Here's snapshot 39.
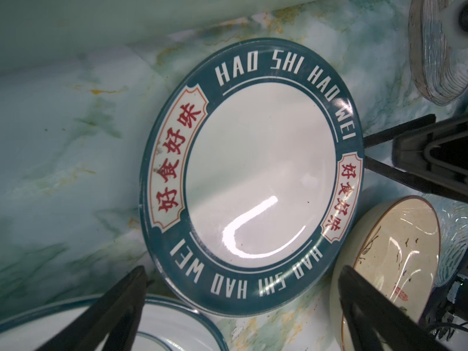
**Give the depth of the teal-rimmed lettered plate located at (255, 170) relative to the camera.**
14.2 cm.

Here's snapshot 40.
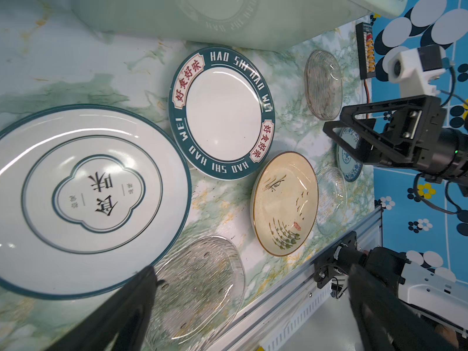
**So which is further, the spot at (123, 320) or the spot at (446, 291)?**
The spot at (446, 291).

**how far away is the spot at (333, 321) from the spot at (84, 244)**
60.0 cm.

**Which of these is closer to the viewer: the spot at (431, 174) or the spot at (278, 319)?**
The spot at (431, 174).

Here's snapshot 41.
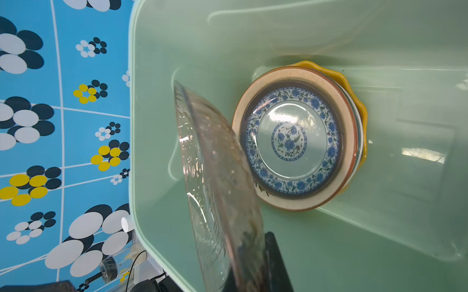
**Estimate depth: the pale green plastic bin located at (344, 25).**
14.0 cm.

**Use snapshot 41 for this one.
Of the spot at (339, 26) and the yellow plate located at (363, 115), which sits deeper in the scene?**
The yellow plate located at (363, 115).

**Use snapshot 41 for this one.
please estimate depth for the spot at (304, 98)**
22.3 cm.

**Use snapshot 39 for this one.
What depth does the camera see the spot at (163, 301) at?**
11.8 cm.

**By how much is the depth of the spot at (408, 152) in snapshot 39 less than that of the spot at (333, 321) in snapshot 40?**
40.1 cm.

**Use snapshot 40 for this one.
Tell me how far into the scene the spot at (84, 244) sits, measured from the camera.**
22.5 cm.

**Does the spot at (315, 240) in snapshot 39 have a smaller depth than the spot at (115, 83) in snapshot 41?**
Yes.

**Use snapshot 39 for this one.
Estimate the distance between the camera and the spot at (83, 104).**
10.1 cm.

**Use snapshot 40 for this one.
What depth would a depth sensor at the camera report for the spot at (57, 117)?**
19.3 cm.

